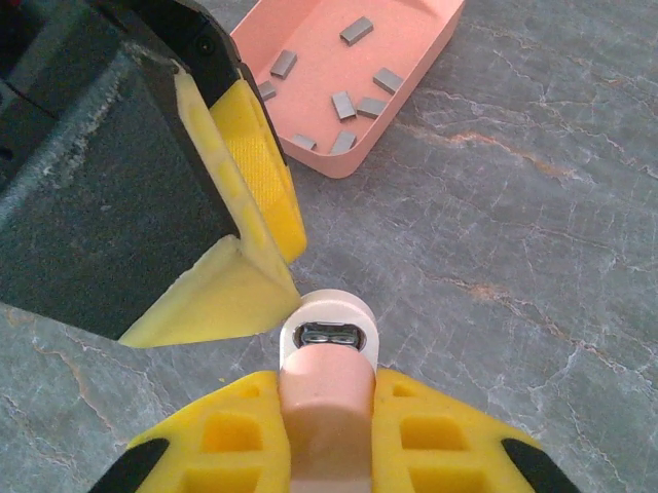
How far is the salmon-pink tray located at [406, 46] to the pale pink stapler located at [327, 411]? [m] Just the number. 0.313
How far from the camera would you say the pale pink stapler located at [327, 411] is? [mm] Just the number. 75
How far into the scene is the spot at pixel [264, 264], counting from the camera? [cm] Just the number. 8.9
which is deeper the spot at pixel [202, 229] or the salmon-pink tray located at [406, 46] salmon-pink tray located at [406, 46]
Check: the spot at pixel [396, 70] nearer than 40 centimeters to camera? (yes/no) Yes
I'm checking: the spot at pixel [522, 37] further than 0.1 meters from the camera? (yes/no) Yes
